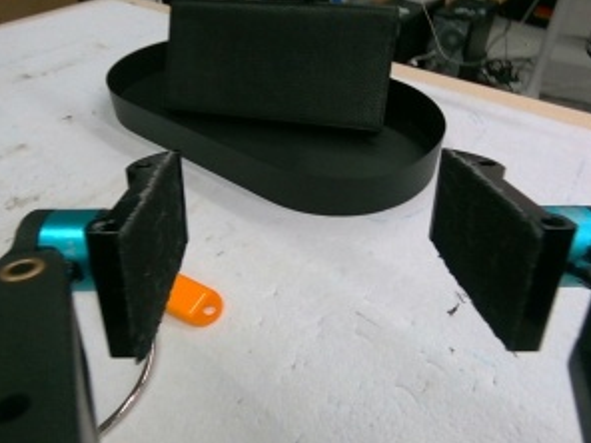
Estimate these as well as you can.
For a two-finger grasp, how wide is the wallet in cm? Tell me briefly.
Probably around 9.1 centimetres.
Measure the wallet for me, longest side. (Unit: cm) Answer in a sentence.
My estimate is 18.1 centimetres.
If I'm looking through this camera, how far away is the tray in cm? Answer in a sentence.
The camera is 31.3 centimetres from the tray.
